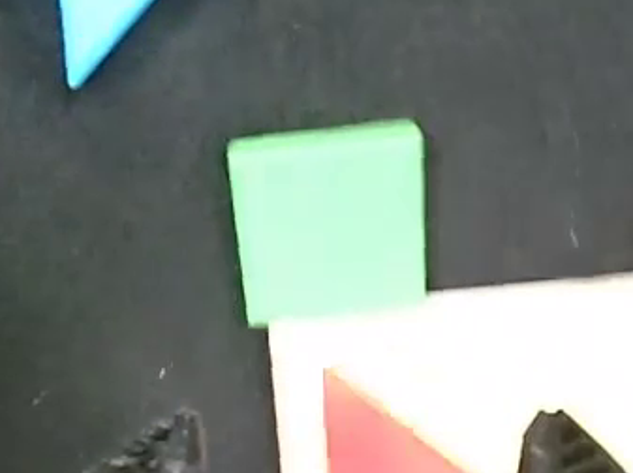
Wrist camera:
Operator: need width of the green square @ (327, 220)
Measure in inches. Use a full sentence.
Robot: The real-world width of the green square @ (327, 220) is close to 1.5 inches.
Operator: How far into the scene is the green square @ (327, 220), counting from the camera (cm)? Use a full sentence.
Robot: In this image, the depth of the green square @ (327, 220) is roughly 16.8 centimeters.
